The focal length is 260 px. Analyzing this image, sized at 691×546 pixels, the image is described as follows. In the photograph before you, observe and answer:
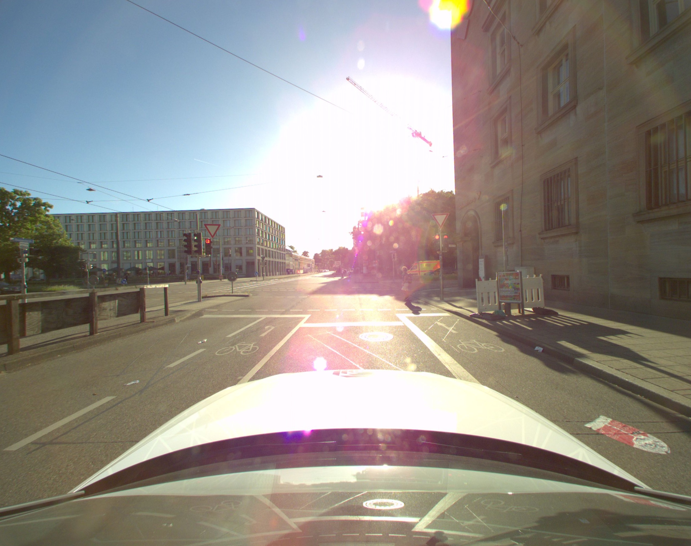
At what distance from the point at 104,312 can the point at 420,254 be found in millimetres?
44896

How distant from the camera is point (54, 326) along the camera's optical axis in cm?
535

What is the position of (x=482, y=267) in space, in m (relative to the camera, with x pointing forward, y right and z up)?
(14.14, 7.24, 0.19)

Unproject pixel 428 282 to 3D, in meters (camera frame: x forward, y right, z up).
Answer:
(25.75, 7.74, -1.13)

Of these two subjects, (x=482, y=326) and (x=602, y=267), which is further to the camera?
(x=602, y=267)

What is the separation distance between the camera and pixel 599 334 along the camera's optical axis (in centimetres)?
510

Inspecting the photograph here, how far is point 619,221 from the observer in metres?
7.17

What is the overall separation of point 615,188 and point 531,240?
3608 mm

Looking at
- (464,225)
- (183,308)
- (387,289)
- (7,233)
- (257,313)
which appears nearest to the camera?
(257,313)

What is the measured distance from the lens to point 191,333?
671 centimetres

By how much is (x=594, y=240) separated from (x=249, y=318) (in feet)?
36.5

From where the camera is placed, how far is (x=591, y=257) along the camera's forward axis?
8.04 meters

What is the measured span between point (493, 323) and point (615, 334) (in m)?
2.22

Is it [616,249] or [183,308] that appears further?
[183,308]

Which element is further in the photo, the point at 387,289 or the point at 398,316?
the point at 387,289

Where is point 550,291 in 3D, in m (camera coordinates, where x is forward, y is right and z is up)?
(9.78, 7.57, -0.74)

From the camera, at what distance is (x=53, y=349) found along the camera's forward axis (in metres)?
5.02

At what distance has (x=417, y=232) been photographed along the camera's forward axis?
46.3m

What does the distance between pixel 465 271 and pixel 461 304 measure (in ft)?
25.5

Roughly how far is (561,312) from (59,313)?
40.1ft

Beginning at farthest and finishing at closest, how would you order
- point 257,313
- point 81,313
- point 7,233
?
point 7,233
point 257,313
point 81,313

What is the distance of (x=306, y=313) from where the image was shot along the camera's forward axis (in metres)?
9.62

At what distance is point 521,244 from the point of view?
1130 centimetres
